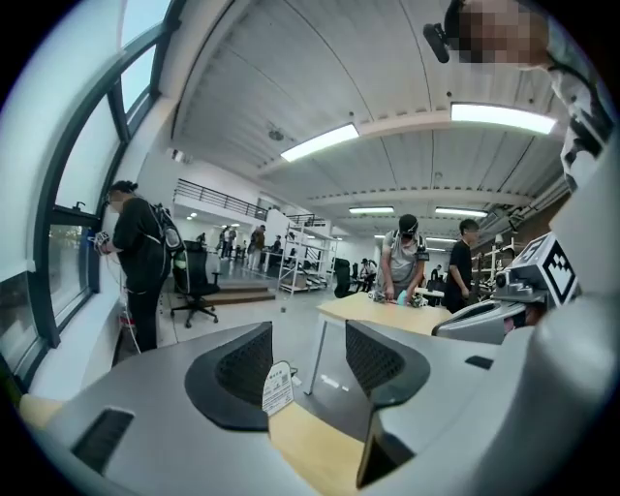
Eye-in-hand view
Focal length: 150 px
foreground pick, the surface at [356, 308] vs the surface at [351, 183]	the surface at [356, 308]
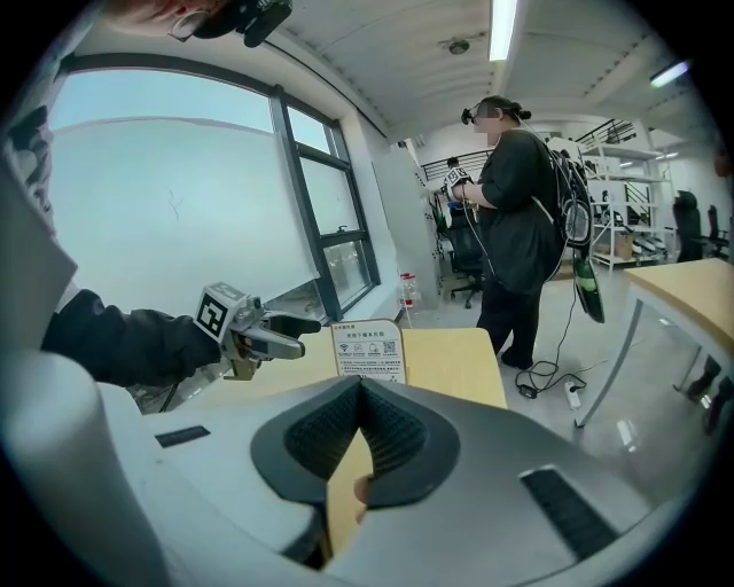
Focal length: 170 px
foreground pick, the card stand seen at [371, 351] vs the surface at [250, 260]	the card stand seen at [371, 351]
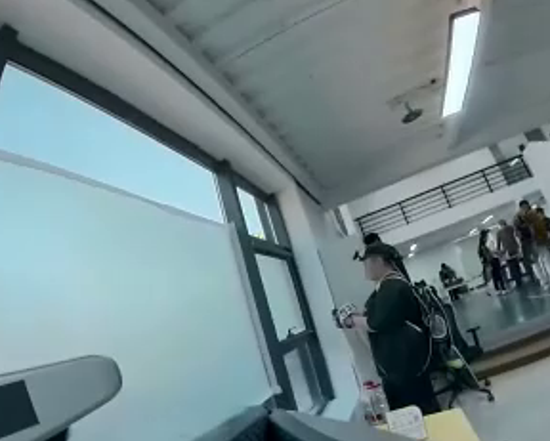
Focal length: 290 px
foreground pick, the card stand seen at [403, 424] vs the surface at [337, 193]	the card stand seen at [403, 424]
